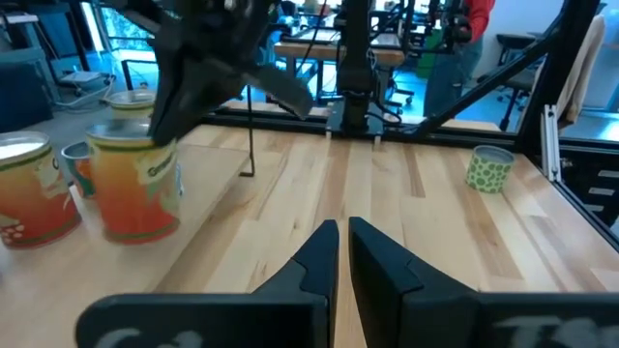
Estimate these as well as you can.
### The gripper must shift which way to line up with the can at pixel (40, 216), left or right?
left

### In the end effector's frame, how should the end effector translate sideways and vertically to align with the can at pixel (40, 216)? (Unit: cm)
28.3 left; 8.7 down

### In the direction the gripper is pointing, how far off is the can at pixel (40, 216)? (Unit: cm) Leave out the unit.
18.0

